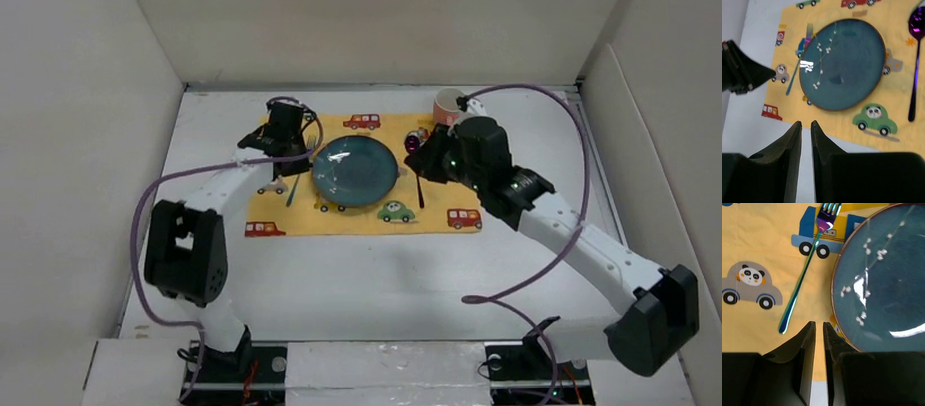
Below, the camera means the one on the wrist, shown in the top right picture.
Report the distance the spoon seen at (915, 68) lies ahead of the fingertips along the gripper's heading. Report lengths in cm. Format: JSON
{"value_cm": 16.2}

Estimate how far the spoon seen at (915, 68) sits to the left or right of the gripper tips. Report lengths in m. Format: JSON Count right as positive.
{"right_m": 0.197}

